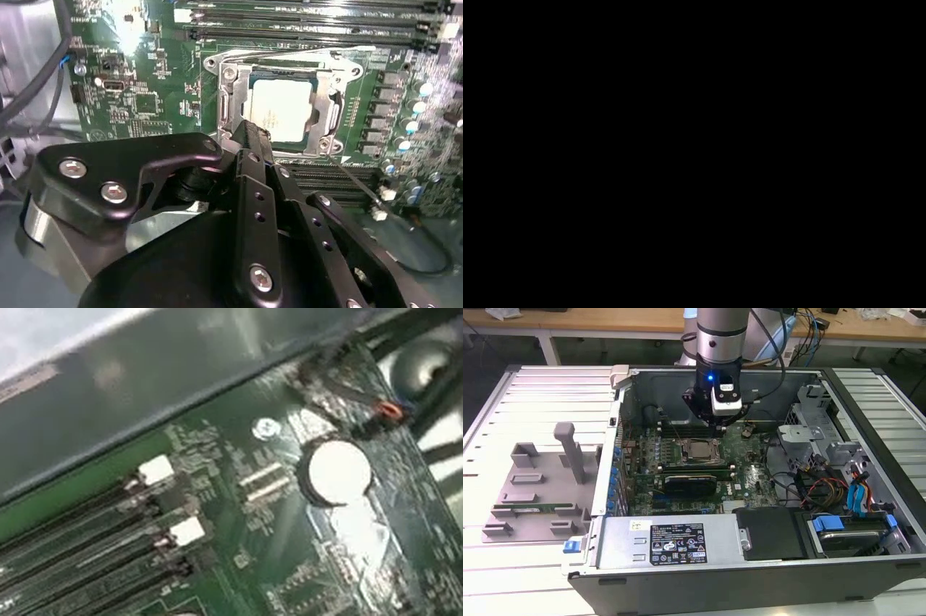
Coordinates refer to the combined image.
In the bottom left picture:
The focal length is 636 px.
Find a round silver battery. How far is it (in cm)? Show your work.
Location: (335, 469)
Edge pixels: (296, 480), (369, 462)
Size in pixels = sqrt((369 - 296)^2 + (480 - 462)^2) = 75 px
True size: about 2.4 cm
Depth = focal length * true size / size in pixels = 636 * 2.4 / 75 = 20.4 cm
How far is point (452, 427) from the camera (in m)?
0.23
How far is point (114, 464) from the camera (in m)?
0.21
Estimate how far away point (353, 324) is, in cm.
20.3
